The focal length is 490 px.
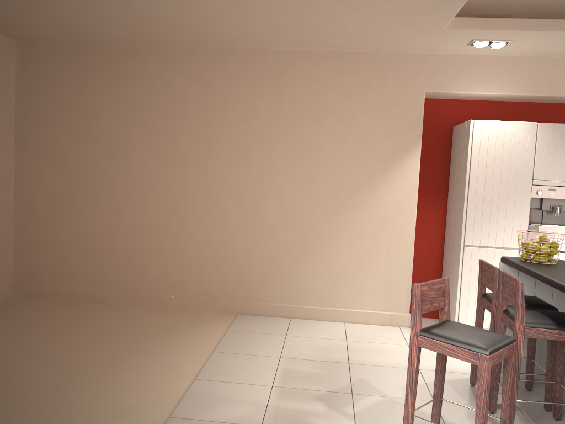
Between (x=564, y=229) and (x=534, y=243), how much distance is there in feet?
4.48

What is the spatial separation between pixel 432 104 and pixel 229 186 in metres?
2.54

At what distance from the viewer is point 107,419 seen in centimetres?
315

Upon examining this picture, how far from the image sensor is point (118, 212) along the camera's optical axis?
569 centimetres

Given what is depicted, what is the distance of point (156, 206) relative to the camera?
222 inches

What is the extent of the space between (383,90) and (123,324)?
372cm

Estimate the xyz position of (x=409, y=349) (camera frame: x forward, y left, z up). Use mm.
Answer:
(2844, -739, -814)

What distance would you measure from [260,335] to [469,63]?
360 cm

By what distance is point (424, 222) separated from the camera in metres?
5.79

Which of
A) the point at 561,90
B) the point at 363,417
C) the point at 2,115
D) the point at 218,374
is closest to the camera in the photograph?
the point at 363,417

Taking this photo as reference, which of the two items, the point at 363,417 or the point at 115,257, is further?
the point at 115,257

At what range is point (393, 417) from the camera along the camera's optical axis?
334cm

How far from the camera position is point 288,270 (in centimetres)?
555

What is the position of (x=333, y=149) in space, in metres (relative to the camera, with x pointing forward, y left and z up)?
(5.41, -0.56, 0.66)

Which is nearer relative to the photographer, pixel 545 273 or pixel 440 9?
pixel 545 273

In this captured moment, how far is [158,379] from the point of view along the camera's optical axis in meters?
3.80

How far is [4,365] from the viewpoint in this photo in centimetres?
391

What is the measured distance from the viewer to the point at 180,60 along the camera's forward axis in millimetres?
5510

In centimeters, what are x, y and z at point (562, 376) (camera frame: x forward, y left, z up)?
(339, -194, -116)

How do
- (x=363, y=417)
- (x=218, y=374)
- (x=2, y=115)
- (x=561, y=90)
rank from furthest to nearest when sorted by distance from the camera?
(x=2, y=115), (x=561, y=90), (x=218, y=374), (x=363, y=417)

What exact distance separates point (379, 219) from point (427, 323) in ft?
4.45

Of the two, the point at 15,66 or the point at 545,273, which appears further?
the point at 15,66

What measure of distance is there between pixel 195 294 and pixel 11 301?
214cm
